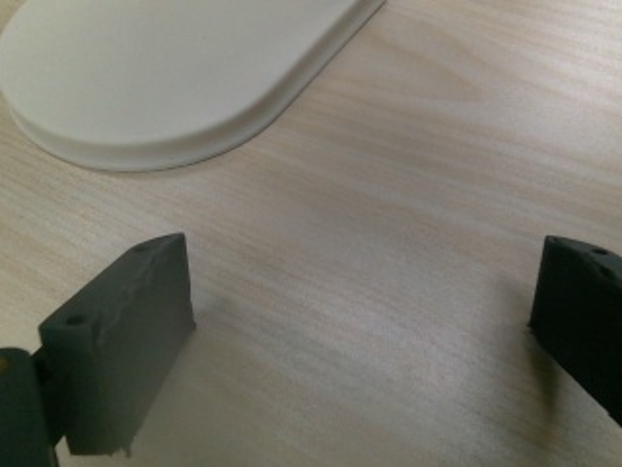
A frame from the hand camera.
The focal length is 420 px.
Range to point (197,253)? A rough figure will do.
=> Maybe 4 in.
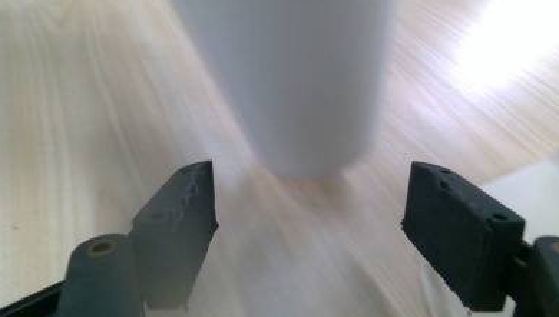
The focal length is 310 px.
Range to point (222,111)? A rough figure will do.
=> Maybe 7 in.
